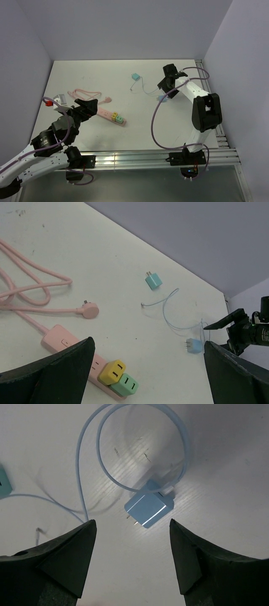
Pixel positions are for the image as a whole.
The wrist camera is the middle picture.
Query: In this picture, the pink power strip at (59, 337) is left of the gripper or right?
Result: left
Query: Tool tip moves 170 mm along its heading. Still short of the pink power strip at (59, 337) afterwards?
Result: no
